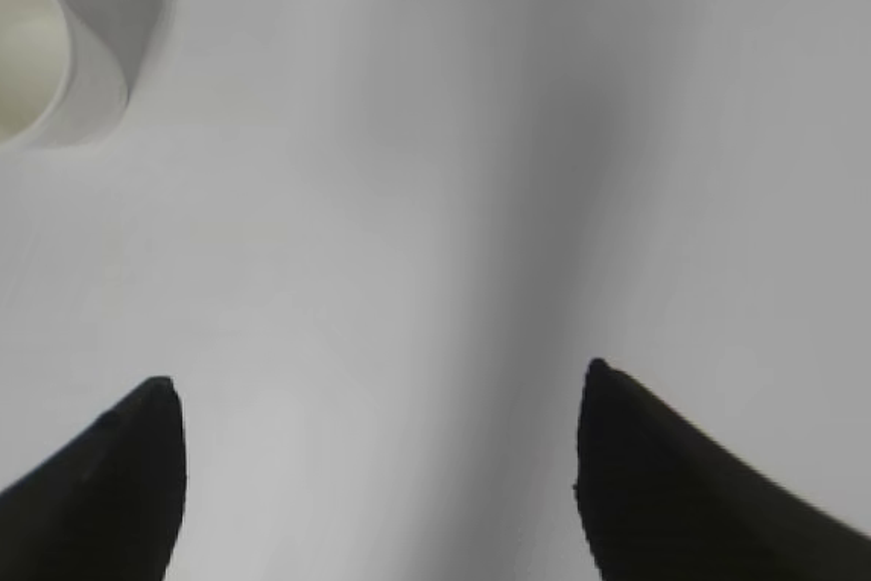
- Would the hand remain short of the cup located at (5,70) following a 40 cm forward move along its axis? Return a boolean.
- false
- How far apart sideways are the gripper tips and the cup located at (5,70), and in what direction? A rough figure will do.
- left by 16 cm
